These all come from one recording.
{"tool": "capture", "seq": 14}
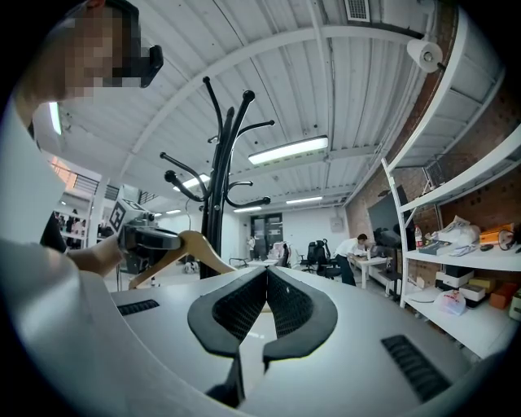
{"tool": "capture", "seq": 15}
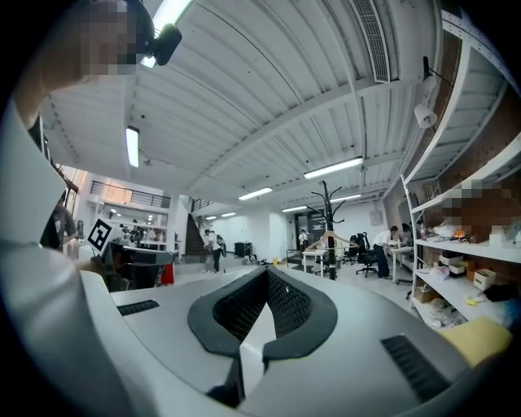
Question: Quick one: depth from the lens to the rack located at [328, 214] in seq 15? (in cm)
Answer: It's roughly 101cm from the lens.

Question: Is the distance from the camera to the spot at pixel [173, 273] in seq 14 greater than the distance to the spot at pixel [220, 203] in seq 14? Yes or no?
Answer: yes

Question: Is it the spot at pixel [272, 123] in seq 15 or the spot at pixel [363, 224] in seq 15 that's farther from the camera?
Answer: It's the spot at pixel [363, 224] in seq 15.

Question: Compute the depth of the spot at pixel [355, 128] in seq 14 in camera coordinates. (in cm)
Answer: Roughly 154cm from the viewpoint.

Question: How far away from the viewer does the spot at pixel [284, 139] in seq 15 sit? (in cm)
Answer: It's 201cm away.

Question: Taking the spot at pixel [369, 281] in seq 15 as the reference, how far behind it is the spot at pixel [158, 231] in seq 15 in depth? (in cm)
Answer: 98cm more distance.

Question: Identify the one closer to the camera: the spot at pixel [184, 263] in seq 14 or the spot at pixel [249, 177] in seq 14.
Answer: Should be the spot at pixel [249, 177] in seq 14.

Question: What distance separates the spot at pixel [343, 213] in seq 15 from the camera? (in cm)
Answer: Maybe 502cm.

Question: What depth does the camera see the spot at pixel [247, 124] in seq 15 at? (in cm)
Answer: That's 170cm.

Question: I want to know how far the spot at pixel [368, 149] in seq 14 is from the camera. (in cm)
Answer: Around 186cm.

